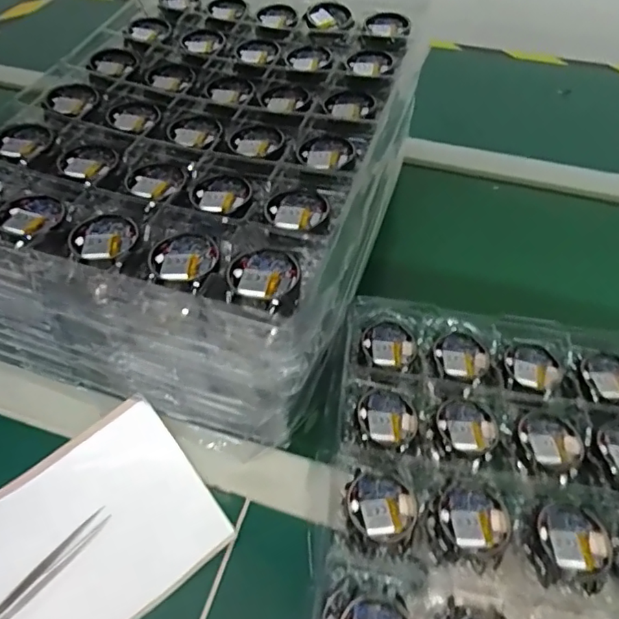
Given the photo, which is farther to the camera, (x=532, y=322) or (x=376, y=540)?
(x=532, y=322)

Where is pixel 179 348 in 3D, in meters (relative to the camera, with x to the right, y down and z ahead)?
(-0.078, 0.023, 0.316)

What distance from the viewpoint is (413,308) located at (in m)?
0.468

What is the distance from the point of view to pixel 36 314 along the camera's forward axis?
354 mm

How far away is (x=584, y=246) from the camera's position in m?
0.578

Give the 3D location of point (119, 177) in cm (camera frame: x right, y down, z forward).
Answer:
(-14.0, -9.7, 38.5)

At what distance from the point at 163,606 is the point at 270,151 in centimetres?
32.2

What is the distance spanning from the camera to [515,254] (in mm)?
577

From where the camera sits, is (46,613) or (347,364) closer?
(46,613)

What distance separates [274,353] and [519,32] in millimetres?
1749

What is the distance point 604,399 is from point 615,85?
552 mm

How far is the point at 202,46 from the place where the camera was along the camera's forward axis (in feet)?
1.688

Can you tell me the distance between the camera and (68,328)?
352 mm

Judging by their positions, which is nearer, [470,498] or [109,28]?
[470,498]

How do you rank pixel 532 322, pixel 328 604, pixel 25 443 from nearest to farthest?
1. pixel 328 604
2. pixel 25 443
3. pixel 532 322

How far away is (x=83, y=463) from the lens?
1.200 feet

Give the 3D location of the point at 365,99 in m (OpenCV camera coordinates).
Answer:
(0.046, -0.177, 0.452)

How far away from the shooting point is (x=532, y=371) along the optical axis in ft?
1.420

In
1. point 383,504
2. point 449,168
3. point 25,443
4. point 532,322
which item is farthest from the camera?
point 449,168

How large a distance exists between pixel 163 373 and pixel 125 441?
69 millimetres

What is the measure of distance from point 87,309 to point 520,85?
0.678 meters

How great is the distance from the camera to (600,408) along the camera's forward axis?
41.5 cm

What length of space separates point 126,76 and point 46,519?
361 millimetres
